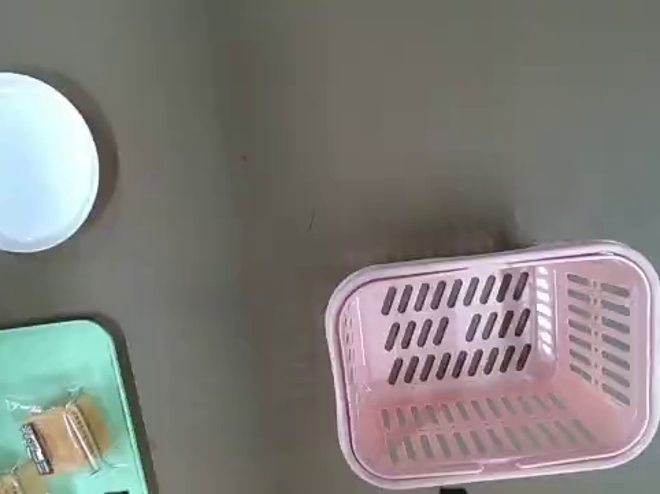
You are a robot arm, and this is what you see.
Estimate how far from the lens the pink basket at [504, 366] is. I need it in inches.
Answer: 23.6 in
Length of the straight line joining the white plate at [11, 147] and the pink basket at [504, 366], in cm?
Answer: 59.3 cm
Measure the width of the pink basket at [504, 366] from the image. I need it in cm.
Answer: 27.4 cm
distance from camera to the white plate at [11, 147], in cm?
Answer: 56.8 cm
